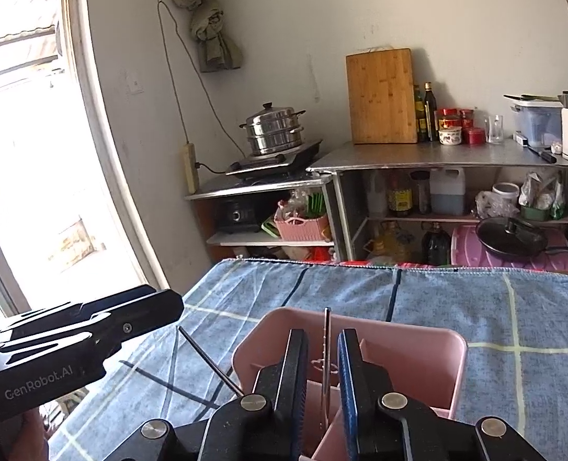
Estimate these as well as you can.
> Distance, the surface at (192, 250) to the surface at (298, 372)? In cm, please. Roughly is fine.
153cm
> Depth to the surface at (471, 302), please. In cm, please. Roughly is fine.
36cm
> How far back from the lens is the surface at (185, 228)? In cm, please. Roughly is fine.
151cm
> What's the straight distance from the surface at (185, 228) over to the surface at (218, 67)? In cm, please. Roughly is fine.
87cm
